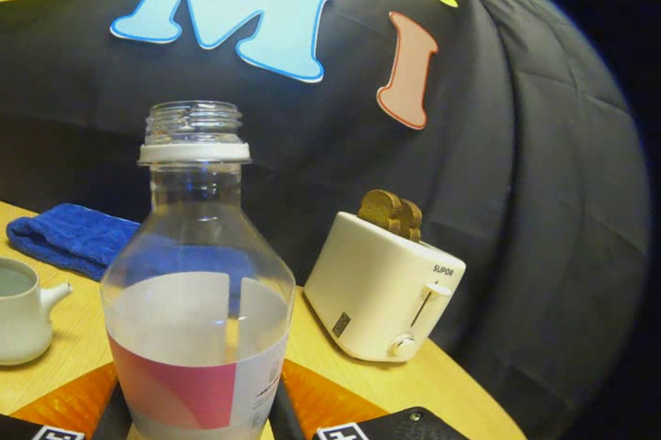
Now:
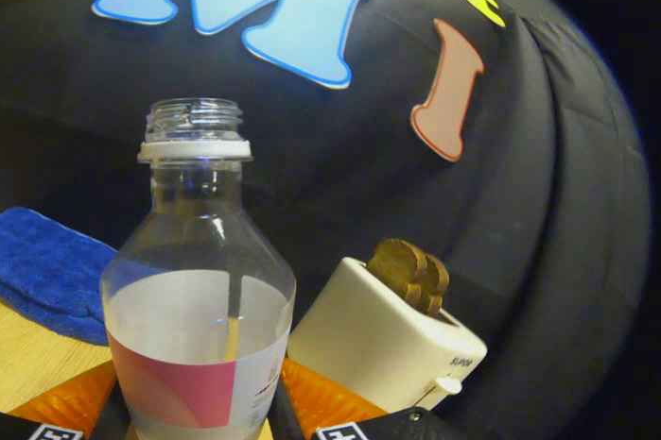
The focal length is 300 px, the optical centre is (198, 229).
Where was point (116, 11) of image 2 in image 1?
[132, 33]
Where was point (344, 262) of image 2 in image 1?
[339, 215]
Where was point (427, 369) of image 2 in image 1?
[418, 277]
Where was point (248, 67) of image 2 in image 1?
[243, 72]
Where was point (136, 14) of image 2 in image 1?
[149, 35]
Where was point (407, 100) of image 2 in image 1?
[372, 84]
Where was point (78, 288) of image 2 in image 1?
hidden
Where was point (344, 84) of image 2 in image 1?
[319, 78]
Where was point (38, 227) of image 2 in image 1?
[87, 216]
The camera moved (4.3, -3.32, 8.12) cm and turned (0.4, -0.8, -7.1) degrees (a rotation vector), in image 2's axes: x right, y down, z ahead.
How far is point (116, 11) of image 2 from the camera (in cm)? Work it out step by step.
Match in image 1: (132, 33)
Lens distortion: too large to triangulate
Estimated depth: about 25.3 cm
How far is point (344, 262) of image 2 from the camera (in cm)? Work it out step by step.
Match in image 1: (339, 215)
Lens distortion: too large to triangulate
Estimated depth: about 27.9 cm
